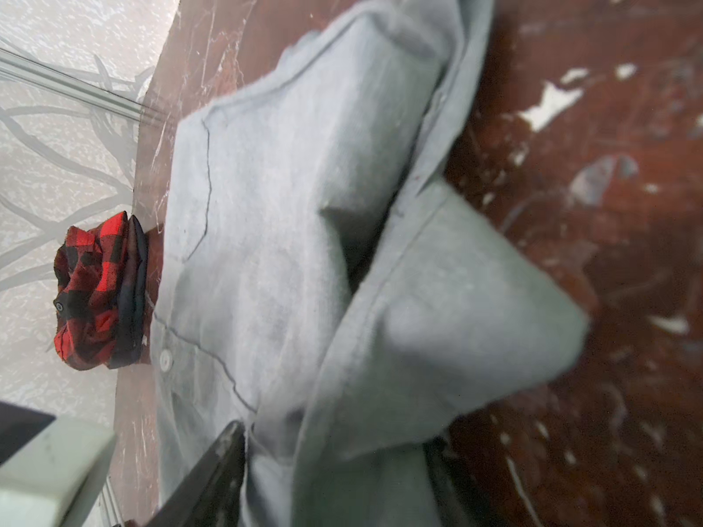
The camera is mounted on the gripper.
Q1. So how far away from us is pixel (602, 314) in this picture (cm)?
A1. 7.3

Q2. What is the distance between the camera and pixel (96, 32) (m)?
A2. 0.494

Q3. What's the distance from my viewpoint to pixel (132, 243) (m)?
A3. 0.414

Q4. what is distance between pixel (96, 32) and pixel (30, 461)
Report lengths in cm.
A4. 71.3

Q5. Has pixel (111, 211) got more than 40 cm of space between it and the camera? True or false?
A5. true

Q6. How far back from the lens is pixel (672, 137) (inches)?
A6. 2.7

